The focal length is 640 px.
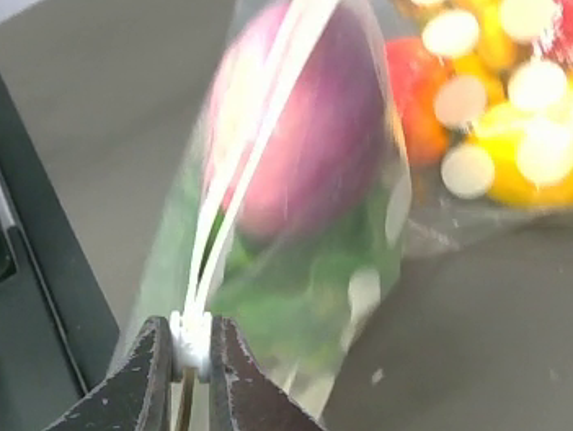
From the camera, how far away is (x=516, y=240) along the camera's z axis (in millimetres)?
399

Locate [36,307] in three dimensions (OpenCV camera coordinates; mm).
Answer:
(-173, 64, 425)

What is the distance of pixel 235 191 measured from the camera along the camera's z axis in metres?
0.165

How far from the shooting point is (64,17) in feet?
2.112

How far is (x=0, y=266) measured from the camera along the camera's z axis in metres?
0.444

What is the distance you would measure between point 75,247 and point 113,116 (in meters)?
0.131

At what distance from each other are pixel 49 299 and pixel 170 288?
3.68 inches

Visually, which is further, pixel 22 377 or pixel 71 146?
pixel 71 146

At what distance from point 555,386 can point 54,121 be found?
1.422 feet

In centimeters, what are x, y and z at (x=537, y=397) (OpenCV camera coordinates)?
(12.9, 9.5, 34.3)

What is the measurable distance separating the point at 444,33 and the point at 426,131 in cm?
5.5

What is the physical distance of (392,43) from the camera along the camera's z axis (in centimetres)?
40.8

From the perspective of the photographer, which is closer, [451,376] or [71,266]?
[451,376]

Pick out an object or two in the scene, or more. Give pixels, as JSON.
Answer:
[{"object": "lettuce", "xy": [296, 307]}]

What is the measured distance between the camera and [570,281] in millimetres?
379

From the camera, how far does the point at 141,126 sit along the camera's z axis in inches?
20.55

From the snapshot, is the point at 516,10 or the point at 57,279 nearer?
the point at 516,10

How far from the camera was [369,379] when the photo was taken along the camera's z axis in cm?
36.3
